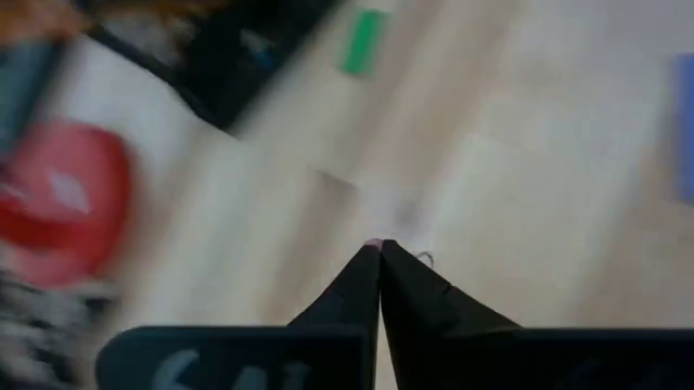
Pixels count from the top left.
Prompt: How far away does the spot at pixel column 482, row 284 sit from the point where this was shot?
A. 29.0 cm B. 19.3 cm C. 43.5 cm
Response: B. 19.3 cm

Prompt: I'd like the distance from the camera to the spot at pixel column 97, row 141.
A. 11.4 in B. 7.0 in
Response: A. 11.4 in

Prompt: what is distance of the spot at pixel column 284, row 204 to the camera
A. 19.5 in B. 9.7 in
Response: B. 9.7 in

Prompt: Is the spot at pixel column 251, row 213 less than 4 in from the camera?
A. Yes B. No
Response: B. No

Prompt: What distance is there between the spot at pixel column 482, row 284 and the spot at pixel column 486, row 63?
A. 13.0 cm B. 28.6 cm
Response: A. 13.0 cm

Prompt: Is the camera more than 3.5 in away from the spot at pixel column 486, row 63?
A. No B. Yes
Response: B. Yes

